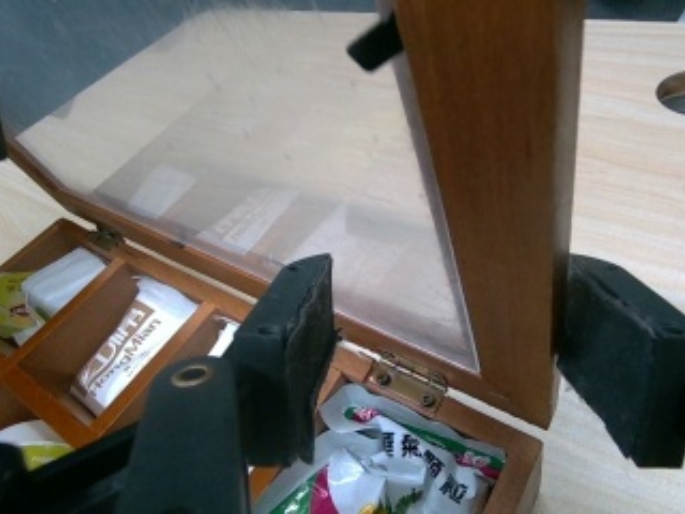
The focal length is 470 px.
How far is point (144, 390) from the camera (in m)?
0.162
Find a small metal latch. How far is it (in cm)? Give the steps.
Pixel: (401, 378)
Endpoints: (376, 364), (443, 398)
Size in the image = √((443 − 376)² + (398 − 364)²) = 75 px
Physical size ≈ 2.4 cm
Depth = focal length × physical size / size in the image = 470 × 2.4 / 75 = 15.0 cm
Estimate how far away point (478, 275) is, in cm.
7.3
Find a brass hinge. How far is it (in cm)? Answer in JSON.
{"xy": [105, 236], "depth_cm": 22.4}
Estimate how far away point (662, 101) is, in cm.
29.2
